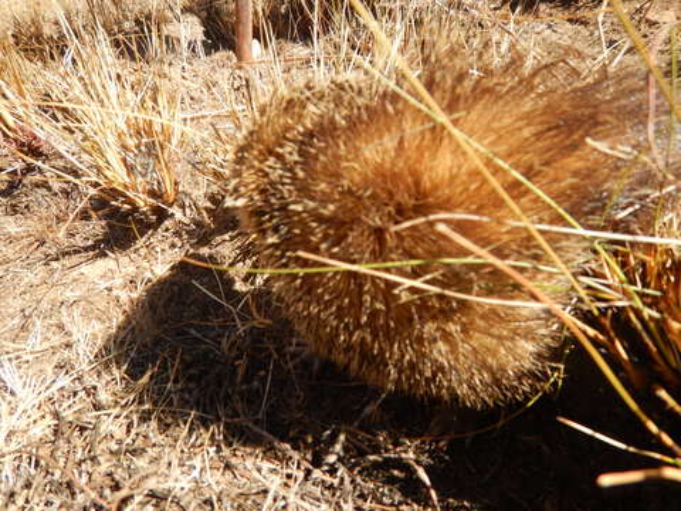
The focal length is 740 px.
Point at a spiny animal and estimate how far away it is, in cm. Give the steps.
Pixel: (414, 175)
Edges: (244, 257), (644, 172)
Span in pixels = sqrt((644 - 244)^2 + (257 - 172)^2) = 409 px
Physical span: about 17.0 cm
Distance = focal length * physical span / span in pixels = 740 * 17.0 / 409 = 30.8 cm
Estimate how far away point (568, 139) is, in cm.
29.7
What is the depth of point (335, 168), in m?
0.30
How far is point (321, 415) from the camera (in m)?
0.39
